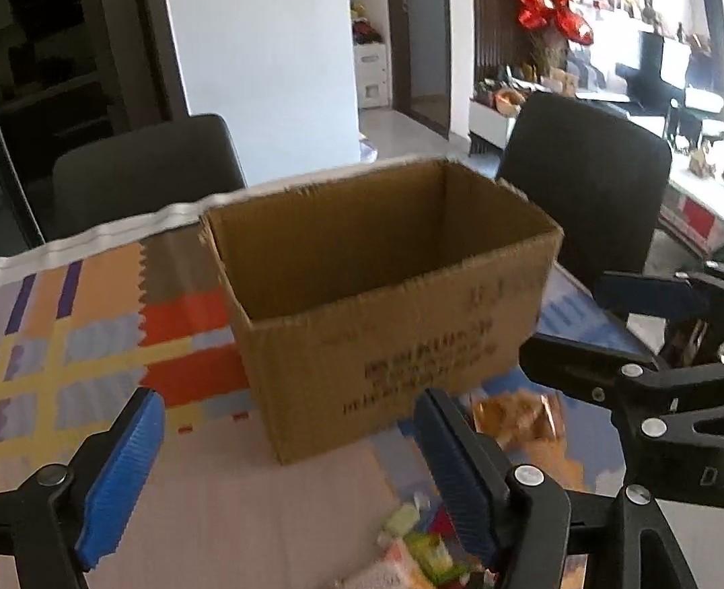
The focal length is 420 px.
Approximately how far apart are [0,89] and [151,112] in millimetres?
2521

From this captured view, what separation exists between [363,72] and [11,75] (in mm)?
3062

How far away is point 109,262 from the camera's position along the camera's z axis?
1.661 feet

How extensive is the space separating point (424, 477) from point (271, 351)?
0.168m

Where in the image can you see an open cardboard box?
(389, 340)

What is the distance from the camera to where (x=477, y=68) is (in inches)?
89.00

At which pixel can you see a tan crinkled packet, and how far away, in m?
(517,414), 0.291 m

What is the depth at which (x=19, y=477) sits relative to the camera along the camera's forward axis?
0.251m

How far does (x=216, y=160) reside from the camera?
2.348ft

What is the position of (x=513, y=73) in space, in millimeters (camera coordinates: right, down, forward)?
(1023, -1378, 2253)

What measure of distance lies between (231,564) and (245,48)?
1.355 meters

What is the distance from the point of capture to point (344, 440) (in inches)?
12.02

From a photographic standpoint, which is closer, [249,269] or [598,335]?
[249,269]

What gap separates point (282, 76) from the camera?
4.058ft

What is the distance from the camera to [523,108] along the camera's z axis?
2.609 feet

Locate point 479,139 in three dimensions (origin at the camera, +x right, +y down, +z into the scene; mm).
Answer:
(787, -978, 2472)

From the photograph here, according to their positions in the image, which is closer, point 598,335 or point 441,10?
point 598,335

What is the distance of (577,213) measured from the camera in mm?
740
